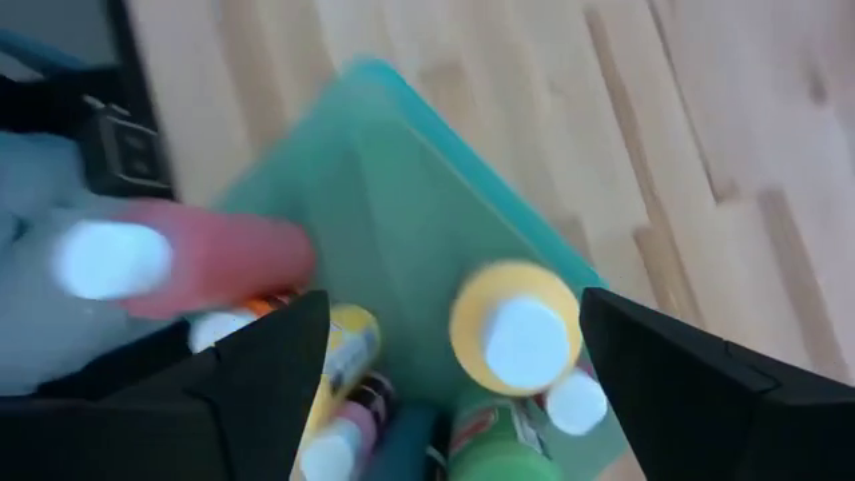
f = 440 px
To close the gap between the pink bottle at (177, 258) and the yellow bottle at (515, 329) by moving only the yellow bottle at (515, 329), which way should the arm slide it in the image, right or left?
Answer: left
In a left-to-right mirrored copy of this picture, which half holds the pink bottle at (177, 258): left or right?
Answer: right
